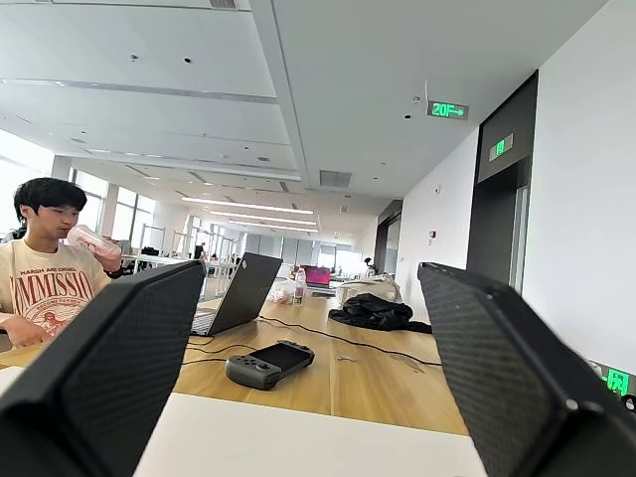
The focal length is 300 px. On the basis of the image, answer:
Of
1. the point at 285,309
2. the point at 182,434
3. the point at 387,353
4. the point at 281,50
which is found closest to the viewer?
the point at 182,434

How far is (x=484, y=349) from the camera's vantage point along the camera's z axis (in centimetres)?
6.5

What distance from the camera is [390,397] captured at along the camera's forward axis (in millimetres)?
525

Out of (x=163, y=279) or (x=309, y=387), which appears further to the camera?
(x=309, y=387)

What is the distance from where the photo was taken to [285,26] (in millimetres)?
2005

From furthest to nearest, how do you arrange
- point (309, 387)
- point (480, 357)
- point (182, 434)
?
point (309, 387) > point (182, 434) > point (480, 357)

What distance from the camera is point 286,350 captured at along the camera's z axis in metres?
0.63

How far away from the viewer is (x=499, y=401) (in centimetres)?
6.1

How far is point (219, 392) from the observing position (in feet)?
1.57

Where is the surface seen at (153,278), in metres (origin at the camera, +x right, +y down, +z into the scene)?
(-0.038, 0.006, 0.070)

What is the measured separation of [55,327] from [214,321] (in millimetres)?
641

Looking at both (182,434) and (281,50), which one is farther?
(281,50)

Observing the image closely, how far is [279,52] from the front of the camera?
2224 millimetres

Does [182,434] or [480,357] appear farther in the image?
[182,434]

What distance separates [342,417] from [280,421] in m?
0.09

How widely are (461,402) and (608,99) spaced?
7.271ft

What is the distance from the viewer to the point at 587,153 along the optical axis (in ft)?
5.32

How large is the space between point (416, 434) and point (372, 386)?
169mm

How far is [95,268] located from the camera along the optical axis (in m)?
1.15

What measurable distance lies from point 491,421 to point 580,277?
6.635ft

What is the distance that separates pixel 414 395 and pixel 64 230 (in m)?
1.19

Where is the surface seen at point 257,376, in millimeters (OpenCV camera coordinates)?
(-99, 203, 499)

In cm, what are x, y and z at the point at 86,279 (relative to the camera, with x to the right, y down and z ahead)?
(-84.6, 9.4, 110.6)
